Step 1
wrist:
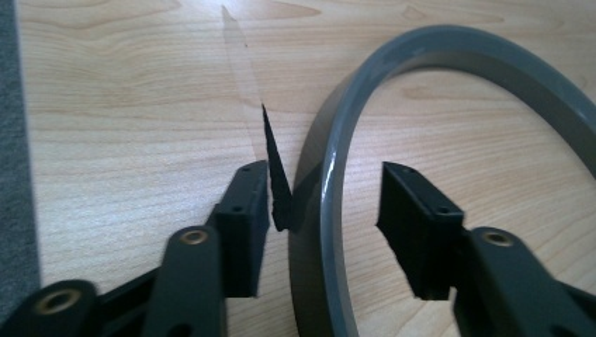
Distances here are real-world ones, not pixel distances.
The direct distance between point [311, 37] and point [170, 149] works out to 4 in.
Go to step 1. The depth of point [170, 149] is 4 in.
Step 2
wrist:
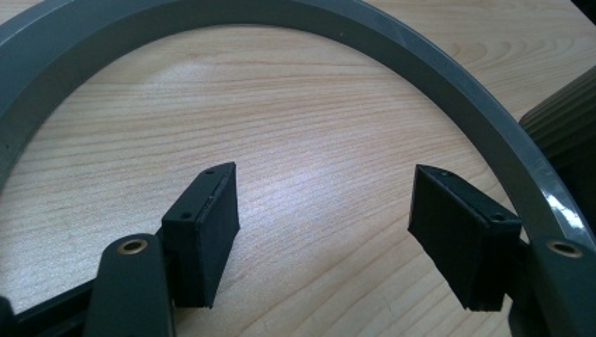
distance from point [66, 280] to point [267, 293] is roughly 2 in
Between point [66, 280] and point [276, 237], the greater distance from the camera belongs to point [276, 237].
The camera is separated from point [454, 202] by 3 in.
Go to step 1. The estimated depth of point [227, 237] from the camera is 3 in.
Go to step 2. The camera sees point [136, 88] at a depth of 5 in.
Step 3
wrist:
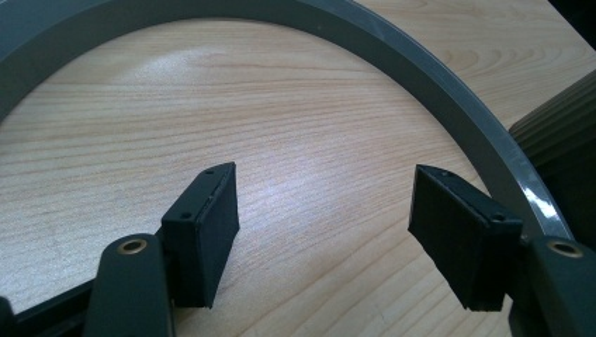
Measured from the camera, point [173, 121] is 5 in away.
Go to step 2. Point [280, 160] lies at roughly 5 in from the camera.
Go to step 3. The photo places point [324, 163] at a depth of 5 in.
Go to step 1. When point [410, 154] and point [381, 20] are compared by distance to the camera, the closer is point [410, 154].
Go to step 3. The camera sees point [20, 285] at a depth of 3 in.
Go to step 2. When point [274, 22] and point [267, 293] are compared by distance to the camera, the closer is point [267, 293].
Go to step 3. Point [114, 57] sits 5 in from the camera.
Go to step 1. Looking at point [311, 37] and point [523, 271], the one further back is point [311, 37].
